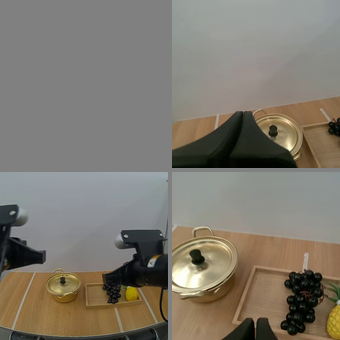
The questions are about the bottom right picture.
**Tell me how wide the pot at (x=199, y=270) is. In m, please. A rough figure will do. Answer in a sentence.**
That'd be about 0.17 m.

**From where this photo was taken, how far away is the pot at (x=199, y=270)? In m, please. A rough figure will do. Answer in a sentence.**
That's 0.37 m.

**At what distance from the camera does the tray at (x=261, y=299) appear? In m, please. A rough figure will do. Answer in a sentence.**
Its depth is about 0.40 m.

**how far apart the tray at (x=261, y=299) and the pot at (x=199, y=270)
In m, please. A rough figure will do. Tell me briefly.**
Around 0.15 m.

